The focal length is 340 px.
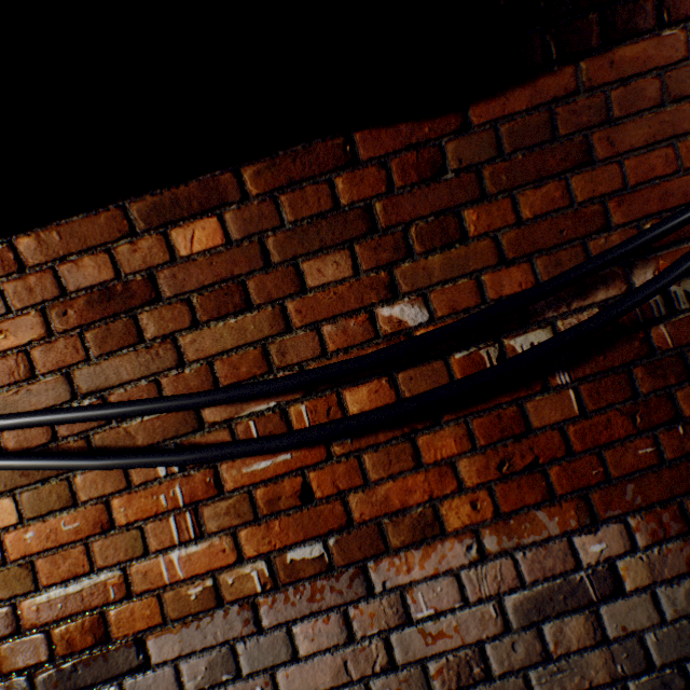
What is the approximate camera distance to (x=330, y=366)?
0.89 m

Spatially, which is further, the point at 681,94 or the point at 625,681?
the point at 681,94

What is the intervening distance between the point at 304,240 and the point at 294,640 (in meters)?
1.07

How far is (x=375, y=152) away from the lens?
3.05 ft

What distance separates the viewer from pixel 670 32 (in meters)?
0.92

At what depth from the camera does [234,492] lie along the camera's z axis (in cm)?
95

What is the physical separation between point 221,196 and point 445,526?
1.07m

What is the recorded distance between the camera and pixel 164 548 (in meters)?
0.94

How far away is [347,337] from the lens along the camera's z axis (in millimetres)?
963

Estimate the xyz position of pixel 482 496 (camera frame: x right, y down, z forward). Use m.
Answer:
(0.37, 0.41, 0.94)

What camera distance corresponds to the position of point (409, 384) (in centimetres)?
96

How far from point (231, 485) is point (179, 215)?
0.75 m

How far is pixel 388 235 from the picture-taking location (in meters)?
0.96

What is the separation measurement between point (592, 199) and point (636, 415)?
1.99 feet

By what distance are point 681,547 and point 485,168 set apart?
1.14 m

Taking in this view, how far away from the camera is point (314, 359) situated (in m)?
0.96

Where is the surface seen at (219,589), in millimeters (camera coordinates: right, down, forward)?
(-339, 659, 931)

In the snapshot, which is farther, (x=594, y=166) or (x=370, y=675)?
(x=594, y=166)

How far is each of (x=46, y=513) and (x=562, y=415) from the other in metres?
1.45

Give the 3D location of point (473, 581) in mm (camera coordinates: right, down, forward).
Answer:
(342, 628, 916)
